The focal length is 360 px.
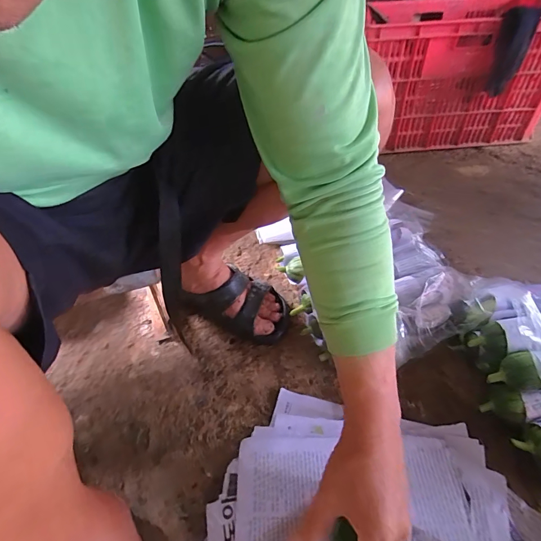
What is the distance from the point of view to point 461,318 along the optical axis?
56.0cm

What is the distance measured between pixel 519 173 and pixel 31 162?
3.663 ft

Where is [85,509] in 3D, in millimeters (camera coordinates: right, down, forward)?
(-166, 215, 327)

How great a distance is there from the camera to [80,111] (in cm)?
22.5

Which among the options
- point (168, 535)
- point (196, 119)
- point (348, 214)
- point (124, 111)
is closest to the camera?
point (124, 111)

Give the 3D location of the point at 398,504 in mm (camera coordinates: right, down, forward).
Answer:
(113, 206, 318)

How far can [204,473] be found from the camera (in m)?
0.485

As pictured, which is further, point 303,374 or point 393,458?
point 303,374

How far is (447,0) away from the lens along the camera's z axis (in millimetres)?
1132

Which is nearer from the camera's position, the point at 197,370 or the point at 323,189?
the point at 323,189

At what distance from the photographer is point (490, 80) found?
3.297 feet

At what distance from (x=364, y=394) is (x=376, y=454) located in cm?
5.3

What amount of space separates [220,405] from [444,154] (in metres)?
1.006

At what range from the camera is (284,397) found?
550 mm

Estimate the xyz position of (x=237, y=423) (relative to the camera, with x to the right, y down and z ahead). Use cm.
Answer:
(-4.9, 22.4, 53.1)

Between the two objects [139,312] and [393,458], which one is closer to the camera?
[393,458]

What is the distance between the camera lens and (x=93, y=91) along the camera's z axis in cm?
21.8

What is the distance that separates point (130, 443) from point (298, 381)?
259 millimetres

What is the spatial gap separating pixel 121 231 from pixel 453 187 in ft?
3.017

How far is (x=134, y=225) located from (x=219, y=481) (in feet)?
1.145

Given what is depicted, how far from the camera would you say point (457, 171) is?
1.049 metres

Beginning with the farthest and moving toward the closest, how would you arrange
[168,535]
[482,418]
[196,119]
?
[482,418]
[168,535]
[196,119]

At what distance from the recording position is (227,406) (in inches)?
21.64
